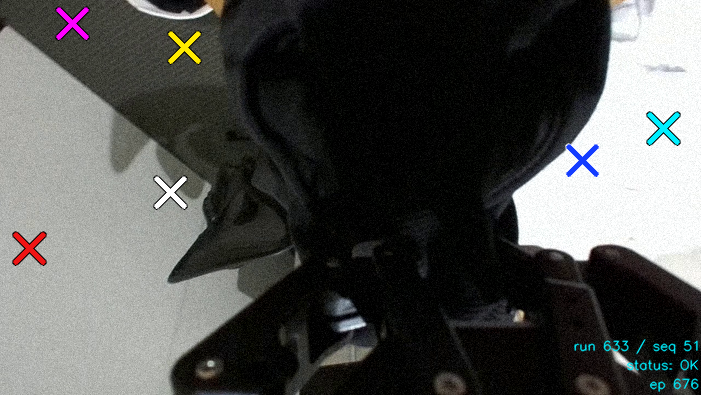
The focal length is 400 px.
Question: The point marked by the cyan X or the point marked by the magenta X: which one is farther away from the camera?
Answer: the point marked by the magenta X

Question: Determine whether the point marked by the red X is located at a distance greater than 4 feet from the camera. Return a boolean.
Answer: true

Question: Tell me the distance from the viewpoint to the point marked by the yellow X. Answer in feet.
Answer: 5.8 feet

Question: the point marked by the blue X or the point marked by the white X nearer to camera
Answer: the point marked by the blue X

